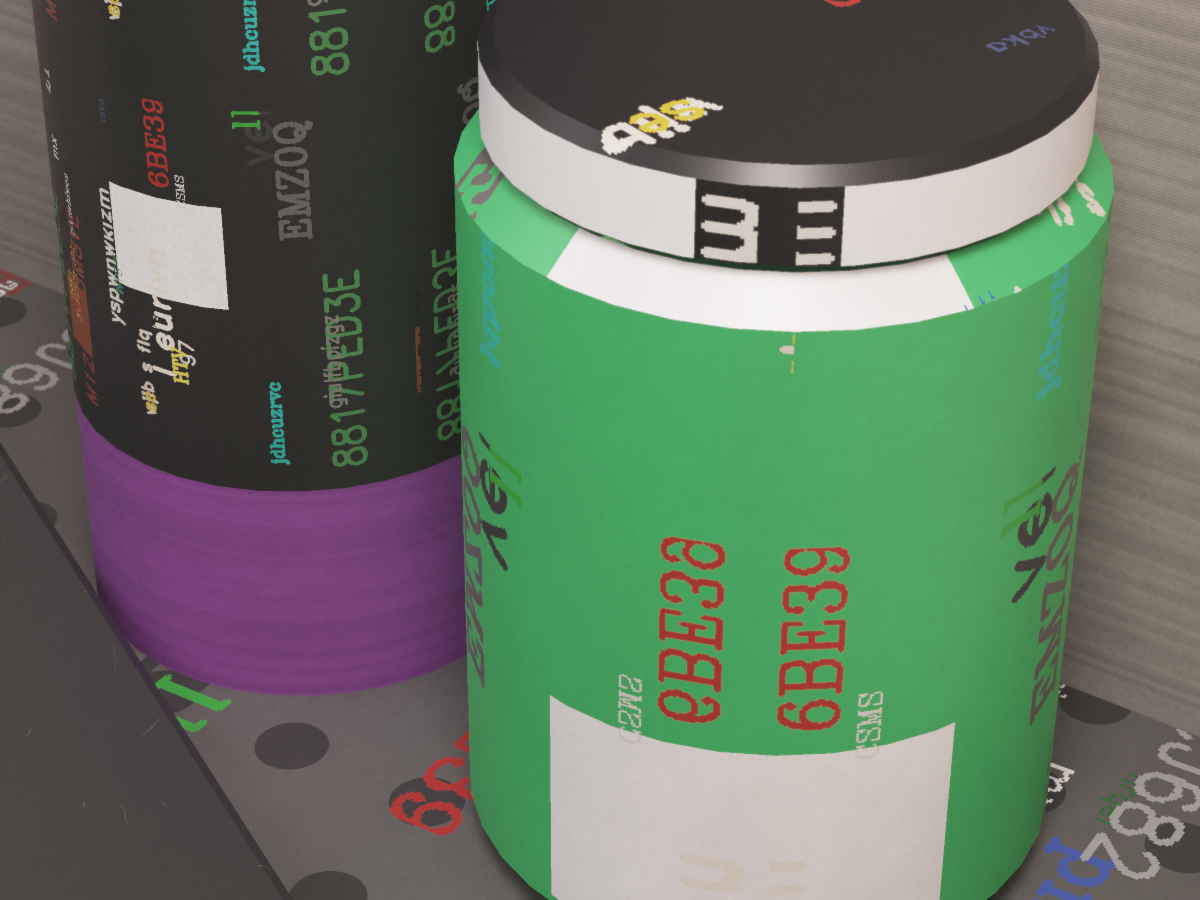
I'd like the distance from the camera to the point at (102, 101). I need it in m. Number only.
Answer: 0.435
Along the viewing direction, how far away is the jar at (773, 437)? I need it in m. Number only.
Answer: 0.375
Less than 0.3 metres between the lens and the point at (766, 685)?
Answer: No
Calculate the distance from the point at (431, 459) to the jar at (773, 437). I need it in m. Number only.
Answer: 0.105
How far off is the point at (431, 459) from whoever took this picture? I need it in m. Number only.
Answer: 0.468
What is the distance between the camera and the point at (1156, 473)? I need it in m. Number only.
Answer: 0.457
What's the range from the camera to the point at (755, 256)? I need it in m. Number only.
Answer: 0.365
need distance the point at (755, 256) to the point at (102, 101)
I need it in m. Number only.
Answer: 0.119
